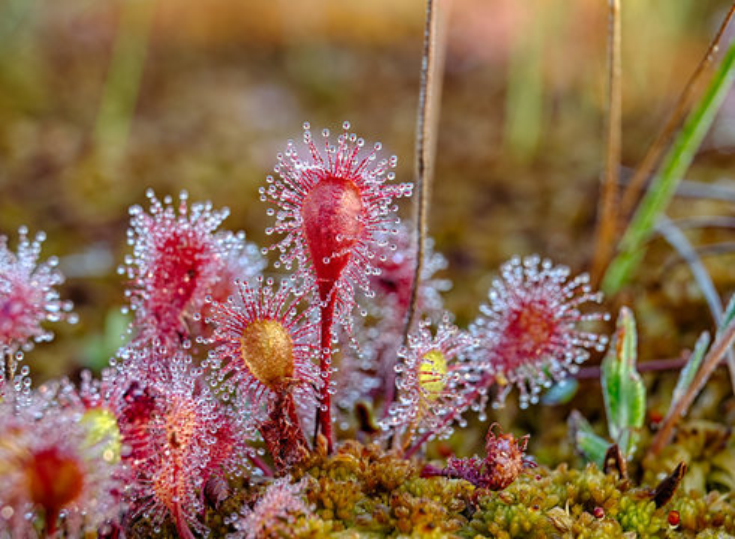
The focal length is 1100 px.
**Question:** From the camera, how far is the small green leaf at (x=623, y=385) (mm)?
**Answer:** Roughly 111mm from the viewpoint.

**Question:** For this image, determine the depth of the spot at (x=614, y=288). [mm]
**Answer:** About 140mm.

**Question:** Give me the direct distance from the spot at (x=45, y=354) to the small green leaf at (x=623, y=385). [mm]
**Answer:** About 77mm.

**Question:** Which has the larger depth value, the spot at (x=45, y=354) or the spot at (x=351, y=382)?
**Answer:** The spot at (x=45, y=354).

